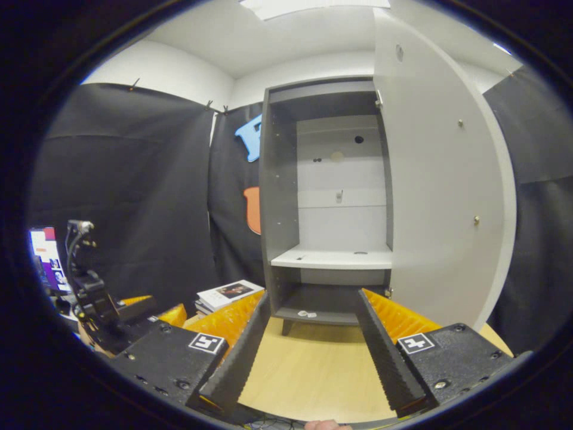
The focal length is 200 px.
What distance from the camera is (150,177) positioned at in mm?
909

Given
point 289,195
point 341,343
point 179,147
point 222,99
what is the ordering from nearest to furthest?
point 341,343
point 289,195
point 179,147
point 222,99

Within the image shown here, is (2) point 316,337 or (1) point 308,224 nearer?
(2) point 316,337

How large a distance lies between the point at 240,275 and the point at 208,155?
92.7 cm

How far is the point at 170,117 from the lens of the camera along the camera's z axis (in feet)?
3.057

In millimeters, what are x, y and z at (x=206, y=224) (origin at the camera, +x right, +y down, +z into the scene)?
(-523, 69, 1165)

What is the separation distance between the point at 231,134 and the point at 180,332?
139.8 cm

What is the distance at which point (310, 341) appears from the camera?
498mm

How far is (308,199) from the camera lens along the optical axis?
30.33 inches

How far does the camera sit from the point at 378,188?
0.664 meters

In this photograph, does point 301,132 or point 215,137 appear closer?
point 301,132

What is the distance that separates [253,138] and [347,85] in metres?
0.770

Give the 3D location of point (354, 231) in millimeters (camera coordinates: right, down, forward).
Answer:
(259, 71, 698)

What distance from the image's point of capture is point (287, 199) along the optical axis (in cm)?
68.7

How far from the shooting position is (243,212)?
1.154 metres

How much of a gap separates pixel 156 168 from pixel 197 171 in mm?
293

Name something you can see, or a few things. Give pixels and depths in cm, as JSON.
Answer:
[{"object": "cabinet", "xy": [328, 239], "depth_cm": 73.6}]

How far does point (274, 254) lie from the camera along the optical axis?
0.576m
